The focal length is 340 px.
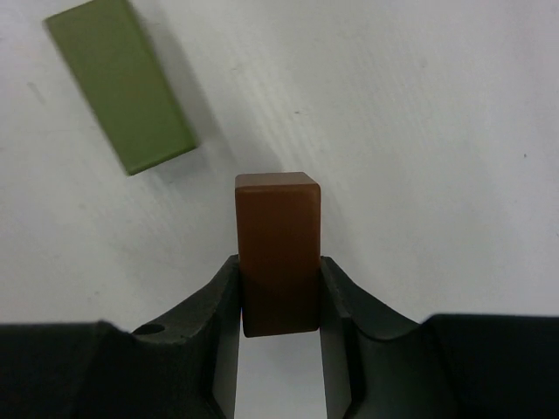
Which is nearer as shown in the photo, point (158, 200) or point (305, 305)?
point (305, 305)

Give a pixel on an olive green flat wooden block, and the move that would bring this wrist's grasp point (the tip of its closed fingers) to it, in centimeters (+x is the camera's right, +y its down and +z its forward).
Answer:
[118,83], offset (-6.0, -6.6, -2.5)

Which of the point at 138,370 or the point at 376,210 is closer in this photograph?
the point at 138,370

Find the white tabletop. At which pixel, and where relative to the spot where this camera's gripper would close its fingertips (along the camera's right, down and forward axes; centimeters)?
(420, 132), offset (6.9, -6.0, 2.3)

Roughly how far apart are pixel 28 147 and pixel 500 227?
0.241 m

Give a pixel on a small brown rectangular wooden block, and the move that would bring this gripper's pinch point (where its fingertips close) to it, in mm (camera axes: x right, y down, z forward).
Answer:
[278, 226], offset (-1, -14, -31)

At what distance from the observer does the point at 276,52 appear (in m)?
0.156

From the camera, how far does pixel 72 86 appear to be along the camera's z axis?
5.80 inches

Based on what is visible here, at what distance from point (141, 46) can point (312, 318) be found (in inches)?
4.60

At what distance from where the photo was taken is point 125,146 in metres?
0.130

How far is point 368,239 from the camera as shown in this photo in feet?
0.598

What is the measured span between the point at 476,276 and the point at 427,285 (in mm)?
30

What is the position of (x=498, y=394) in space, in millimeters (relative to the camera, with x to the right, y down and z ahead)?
(19, 16, 31)

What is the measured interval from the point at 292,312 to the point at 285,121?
88 mm

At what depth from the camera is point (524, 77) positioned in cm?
17.5

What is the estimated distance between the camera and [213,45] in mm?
152

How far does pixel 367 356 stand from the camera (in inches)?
2.40

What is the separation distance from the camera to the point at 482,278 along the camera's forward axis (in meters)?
0.197

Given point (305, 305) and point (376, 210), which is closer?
point (305, 305)

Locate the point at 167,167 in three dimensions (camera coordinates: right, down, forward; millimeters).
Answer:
(-56, -22, 161)
